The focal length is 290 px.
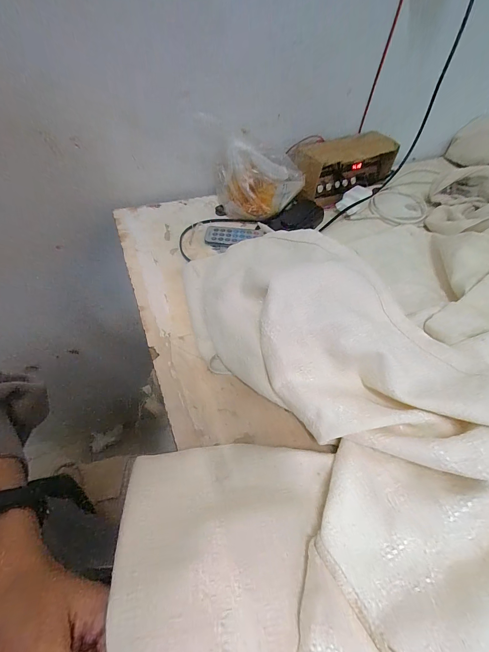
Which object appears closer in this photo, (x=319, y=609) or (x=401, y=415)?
(x=319, y=609)

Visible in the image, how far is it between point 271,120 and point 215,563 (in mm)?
534

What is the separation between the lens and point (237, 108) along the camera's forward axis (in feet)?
1.219

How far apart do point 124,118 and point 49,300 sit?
373mm

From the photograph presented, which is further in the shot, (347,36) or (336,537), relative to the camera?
(347,36)

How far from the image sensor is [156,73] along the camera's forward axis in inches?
8.12

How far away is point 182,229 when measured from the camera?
1.399 feet

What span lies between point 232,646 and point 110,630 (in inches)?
2.53

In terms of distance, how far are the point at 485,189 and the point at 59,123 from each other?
2.012 feet

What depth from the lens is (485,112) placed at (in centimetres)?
53.8

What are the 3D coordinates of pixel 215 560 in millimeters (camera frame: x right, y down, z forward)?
(-17, 141, 171)

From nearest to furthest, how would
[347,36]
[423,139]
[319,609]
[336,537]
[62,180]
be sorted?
[319,609] < [336,537] < [347,36] < [62,180] < [423,139]

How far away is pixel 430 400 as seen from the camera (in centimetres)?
20.7

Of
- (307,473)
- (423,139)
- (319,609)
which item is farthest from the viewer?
(423,139)

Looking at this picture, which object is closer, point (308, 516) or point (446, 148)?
point (308, 516)

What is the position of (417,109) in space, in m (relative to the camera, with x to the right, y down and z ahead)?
(0.302, -0.380, 0.499)

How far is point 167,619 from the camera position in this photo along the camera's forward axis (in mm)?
146

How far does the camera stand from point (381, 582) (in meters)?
0.176

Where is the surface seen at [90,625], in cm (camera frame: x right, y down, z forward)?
(-8.0, 15.4, 14.7)

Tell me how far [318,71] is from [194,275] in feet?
1.018

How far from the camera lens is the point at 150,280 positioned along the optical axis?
36.6 centimetres

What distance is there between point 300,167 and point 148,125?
0.236 meters

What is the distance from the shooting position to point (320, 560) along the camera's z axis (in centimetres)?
17.9
